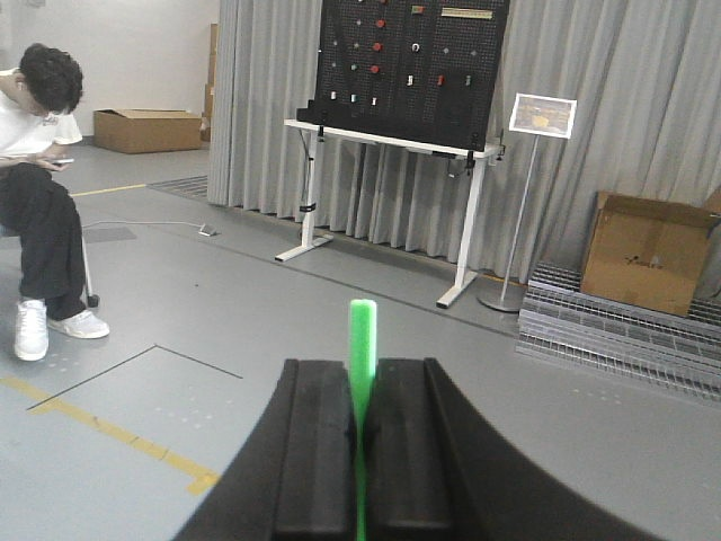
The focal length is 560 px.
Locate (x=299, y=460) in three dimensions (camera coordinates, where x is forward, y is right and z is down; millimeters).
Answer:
(82, -9, 30)

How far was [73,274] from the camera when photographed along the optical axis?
217.4 cm

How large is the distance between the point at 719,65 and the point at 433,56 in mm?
1478

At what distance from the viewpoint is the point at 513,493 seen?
75mm

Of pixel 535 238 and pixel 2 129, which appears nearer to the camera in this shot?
pixel 2 129

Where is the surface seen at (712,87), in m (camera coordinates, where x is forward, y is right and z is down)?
(2.894, 1.817, -0.852)

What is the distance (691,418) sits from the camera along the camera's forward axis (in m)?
2.190

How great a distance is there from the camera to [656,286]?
2.670 meters

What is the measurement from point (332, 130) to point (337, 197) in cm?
90.3

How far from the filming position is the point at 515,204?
11.144 ft

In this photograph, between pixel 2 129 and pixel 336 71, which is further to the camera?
pixel 336 71

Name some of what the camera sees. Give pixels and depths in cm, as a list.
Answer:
- cardboard box [648, 254]: 264.9 cm
- black pegboard [411, 58]: 279.9 cm
- person [39, 169]: 206.2 cm
- stand [541, 116]: 275.2 cm
- green spoon [361, 339]: 10.2 cm
- white table [389, 140]: 291.3 cm

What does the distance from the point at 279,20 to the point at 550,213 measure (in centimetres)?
222.5

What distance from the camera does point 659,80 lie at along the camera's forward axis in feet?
9.798

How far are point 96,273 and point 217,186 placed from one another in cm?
160.0

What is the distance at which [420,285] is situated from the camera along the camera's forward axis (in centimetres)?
322.3

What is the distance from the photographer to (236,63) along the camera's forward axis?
404.0 centimetres

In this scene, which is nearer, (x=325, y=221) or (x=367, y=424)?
(x=367, y=424)
